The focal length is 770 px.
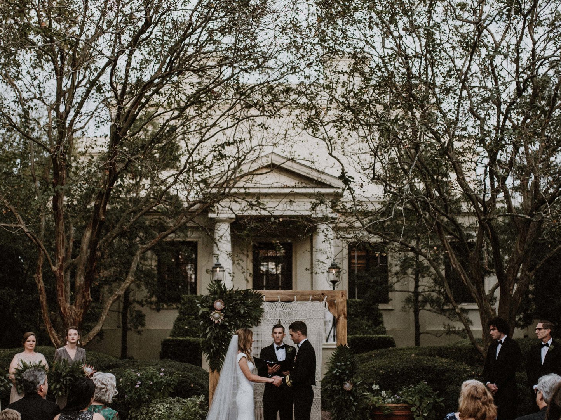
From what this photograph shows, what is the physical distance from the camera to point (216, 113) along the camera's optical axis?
61.9ft

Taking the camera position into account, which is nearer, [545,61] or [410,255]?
[545,61]

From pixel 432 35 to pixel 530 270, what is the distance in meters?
6.21

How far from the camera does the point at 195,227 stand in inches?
1117

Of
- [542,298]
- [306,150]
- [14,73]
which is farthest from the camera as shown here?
[306,150]

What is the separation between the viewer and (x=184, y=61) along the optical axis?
13638 mm

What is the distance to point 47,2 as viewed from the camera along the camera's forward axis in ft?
42.0

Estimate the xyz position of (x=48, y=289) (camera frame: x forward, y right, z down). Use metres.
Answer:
(24.70, -7.49, 2.59)

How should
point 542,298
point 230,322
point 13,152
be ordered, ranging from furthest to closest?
point 542,298 → point 13,152 → point 230,322

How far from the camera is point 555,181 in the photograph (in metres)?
11.7

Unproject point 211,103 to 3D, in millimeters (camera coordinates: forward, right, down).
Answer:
(15071, -1353, -2069)

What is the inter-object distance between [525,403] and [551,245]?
7641mm

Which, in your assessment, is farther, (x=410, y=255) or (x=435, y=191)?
(x=410, y=255)

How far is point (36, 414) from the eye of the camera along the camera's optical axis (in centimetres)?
722

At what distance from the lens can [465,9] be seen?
11763mm

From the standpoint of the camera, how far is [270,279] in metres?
30.0

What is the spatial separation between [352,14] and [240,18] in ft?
6.72

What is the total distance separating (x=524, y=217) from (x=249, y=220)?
720 cm

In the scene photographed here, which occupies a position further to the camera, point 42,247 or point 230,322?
point 42,247

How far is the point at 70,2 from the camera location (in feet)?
42.4

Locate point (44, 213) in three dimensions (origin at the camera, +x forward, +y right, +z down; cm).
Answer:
(1551, -477, 8)

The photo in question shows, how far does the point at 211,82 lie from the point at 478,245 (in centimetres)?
580

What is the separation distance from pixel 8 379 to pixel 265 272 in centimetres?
2044
